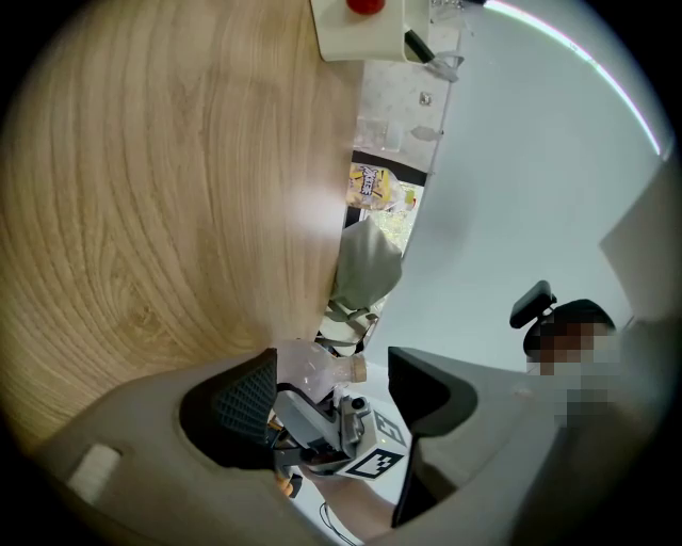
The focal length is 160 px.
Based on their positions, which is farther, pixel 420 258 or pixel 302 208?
pixel 420 258

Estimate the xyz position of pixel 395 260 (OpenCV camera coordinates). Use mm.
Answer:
(163, -30, 470)

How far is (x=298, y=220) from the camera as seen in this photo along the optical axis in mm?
175

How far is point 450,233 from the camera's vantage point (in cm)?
45.2

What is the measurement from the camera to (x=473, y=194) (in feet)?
1.244

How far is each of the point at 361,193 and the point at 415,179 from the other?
0.215m

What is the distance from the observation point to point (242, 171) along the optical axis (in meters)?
0.087

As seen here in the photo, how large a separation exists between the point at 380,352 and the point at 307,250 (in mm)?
765

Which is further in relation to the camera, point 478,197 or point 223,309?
point 478,197

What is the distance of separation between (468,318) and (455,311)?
75 mm

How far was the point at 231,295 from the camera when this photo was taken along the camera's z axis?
110mm

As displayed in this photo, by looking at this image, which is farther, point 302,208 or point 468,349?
point 468,349

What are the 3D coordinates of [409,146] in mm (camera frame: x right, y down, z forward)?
(168, -308, 322)

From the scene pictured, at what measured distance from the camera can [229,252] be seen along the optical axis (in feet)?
0.324

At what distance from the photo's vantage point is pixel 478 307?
1.707ft

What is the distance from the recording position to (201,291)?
0.274 ft

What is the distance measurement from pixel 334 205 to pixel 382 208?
151mm

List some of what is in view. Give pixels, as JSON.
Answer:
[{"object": "flask", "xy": [310, 368]}]
